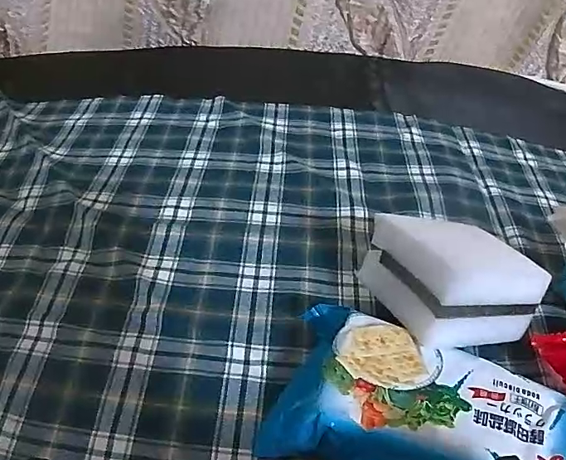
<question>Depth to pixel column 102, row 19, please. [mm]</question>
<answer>Somewhere near 332 mm.</answer>
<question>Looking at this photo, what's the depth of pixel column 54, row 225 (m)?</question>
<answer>Roughly 0.208 m from the viewpoint.</answer>
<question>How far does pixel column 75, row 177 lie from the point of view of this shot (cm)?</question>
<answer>About 23.6 cm.</answer>
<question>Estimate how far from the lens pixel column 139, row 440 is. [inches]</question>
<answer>Looks like 5.6 in.</answer>
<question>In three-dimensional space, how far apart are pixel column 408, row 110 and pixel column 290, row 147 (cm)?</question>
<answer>About 9.2 cm.</answer>
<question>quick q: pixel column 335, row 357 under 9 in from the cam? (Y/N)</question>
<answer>Y.</answer>
